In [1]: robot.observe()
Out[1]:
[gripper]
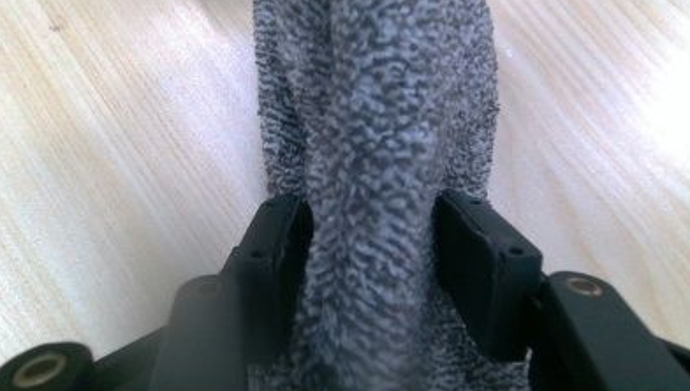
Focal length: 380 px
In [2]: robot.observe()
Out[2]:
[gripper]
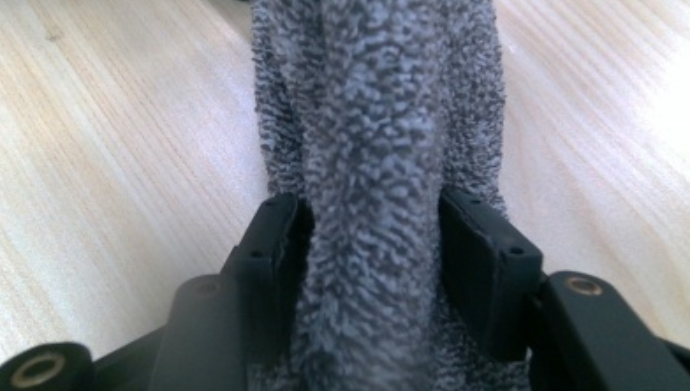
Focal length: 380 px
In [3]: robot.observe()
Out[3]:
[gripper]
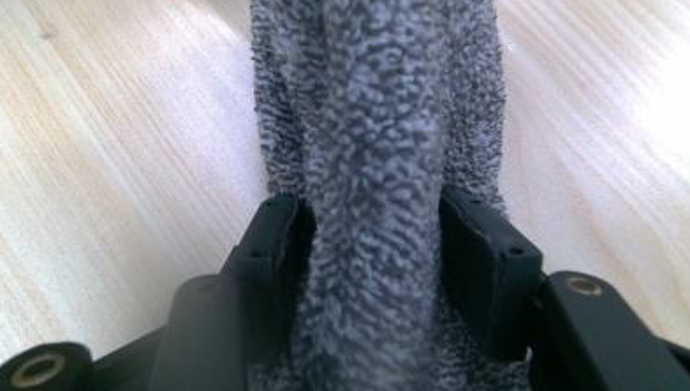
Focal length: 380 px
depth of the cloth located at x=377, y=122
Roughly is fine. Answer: 7 cm.
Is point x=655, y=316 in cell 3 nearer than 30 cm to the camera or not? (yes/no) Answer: Yes.
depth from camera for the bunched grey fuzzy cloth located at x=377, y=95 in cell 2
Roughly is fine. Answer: 8 cm.
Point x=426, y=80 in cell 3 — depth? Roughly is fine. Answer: 8 cm.
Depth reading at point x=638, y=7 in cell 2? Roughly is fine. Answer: 16 cm.
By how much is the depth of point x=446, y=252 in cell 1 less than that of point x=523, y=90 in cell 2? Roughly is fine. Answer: 5 cm.
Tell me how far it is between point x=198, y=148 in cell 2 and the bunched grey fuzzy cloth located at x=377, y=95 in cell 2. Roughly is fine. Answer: 7 cm.
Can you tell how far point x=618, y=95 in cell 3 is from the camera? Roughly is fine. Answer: 14 cm.
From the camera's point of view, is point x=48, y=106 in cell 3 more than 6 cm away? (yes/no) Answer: Yes.
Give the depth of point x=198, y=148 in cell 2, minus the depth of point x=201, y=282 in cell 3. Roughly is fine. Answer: 5 cm.
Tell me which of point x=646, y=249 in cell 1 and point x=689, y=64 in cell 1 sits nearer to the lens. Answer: Point x=646, y=249 in cell 1.
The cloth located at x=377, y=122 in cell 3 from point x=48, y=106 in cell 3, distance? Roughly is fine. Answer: 11 cm.
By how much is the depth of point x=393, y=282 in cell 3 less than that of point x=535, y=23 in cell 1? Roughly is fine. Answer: 8 cm.
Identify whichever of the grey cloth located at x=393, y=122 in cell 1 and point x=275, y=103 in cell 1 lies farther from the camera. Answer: Point x=275, y=103 in cell 1.
